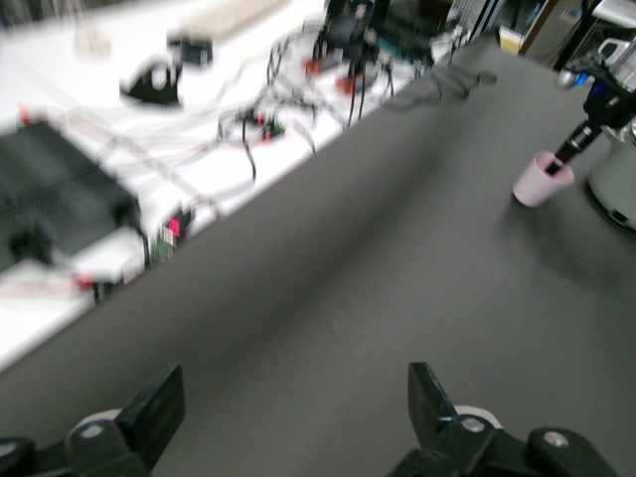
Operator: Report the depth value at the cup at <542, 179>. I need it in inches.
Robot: 27.4 in
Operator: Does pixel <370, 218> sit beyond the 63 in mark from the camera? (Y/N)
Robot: N
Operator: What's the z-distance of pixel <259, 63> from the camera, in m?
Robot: 0.935 m
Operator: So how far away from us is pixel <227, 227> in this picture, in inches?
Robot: 23.4 in
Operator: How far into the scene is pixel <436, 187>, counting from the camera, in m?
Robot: 0.742 m
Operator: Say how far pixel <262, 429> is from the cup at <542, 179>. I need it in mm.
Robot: 628 mm
